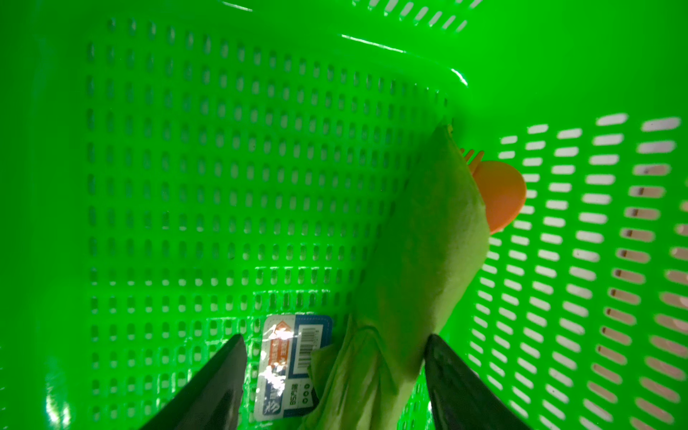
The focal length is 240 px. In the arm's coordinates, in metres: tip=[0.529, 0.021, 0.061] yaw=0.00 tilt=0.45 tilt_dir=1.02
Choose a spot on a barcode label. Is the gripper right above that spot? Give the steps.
Barcode label: pixel (309, 332)
Where the gripper would land: (319, 312)
Error right in the picture ≈ -0.006 m
Error up in the picture ≈ -0.009 m
Picture right, in the arm's axes = (cos(yaw), sin(yaw)) = (cos(0.00), sin(0.00)) = (1.000, 0.000)
Picture up, in the arm's axes = (-sin(yaw), cos(yaw)) = (0.000, 1.000)
Move = error right * picture right + error up * picture up = -0.006 * (1.000, 0.000) + (-0.009) * (0.000, 1.000) = (-0.006, -0.009) m
Target = tip + move = (0.529, 0.021) + (-0.006, -0.009) = (0.523, 0.012) m
Distance to move = sqrt((-0.006)^2 + (-0.009)^2) = 0.011 m
Lined up (within 0.02 m)? 0.011 < 0.02, so yes
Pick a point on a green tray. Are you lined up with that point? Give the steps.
Green tray: pixel (216, 133)
Where the gripper would land: (319, 312)
Error right in the picture ≈ -0.045 m
Error up in the picture ≈ 0.081 m
Picture right, in the arm's axes = (cos(yaw), sin(yaw)) = (cos(0.00), sin(0.00)) = (1.000, 0.000)
Picture up, in the arm's axes = (-sin(yaw), cos(yaw)) = (0.000, 1.000)
Move = error right * picture right + error up * picture up = -0.045 * (1.000, 0.000) + 0.081 * (0.000, 1.000) = (-0.045, 0.081) m
Target = tip + move = (0.529, 0.021) + (-0.045, 0.081) = (0.484, 0.102) m
Distance to move = sqrt((-0.045)^2 + 0.081^2) = 0.093 m
Lined up (within 0.02 m)? 0.093 >= 0.02, so no
